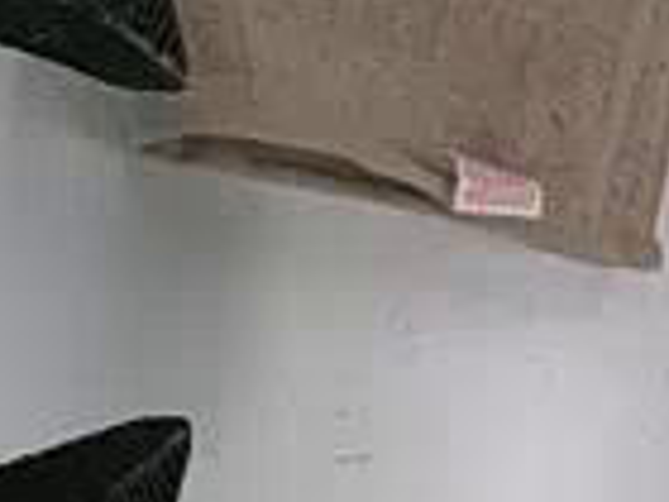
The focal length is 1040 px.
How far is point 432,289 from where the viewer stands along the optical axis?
11.55 inches

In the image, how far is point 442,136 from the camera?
0.921ft

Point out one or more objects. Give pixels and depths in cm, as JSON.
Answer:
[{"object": "white label", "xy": [494, 188], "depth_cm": 28.0}]

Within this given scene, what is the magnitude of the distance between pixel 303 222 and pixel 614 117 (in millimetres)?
101

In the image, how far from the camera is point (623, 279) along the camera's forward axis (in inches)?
12.60

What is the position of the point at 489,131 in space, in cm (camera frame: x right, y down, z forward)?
(4.4, -3.3, 28.8)

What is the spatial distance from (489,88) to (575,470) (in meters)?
0.12

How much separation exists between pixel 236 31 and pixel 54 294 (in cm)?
7.5

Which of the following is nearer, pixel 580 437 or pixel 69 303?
pixel 69 303

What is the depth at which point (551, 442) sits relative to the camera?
312 millimetres

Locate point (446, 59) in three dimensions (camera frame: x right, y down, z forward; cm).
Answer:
(3.1, -5.2, 28.3)

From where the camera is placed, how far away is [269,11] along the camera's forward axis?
0.26 meters

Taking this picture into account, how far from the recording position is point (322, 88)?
267mm

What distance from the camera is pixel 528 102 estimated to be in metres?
0.29

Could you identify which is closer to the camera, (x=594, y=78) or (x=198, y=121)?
(x=198, y=121)

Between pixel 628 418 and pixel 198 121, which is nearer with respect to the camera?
pixel 198 121

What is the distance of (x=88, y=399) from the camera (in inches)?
10.25

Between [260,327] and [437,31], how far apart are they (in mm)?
92
